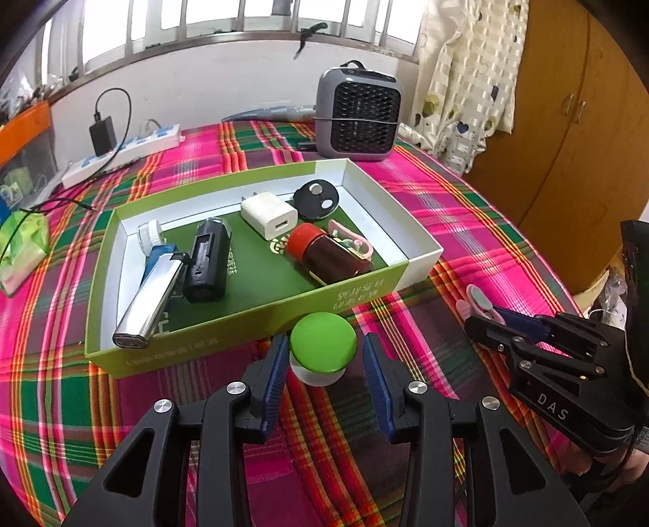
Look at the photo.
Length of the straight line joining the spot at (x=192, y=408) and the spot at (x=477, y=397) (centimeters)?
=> 16.4 cm
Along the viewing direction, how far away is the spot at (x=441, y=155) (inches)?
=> 32.3 in
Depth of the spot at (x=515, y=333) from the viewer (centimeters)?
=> 12.0 cm
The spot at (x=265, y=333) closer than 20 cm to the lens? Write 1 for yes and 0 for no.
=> 1
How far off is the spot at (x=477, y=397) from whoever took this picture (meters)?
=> 0.130 m
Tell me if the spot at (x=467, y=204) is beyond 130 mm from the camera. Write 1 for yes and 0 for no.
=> 1
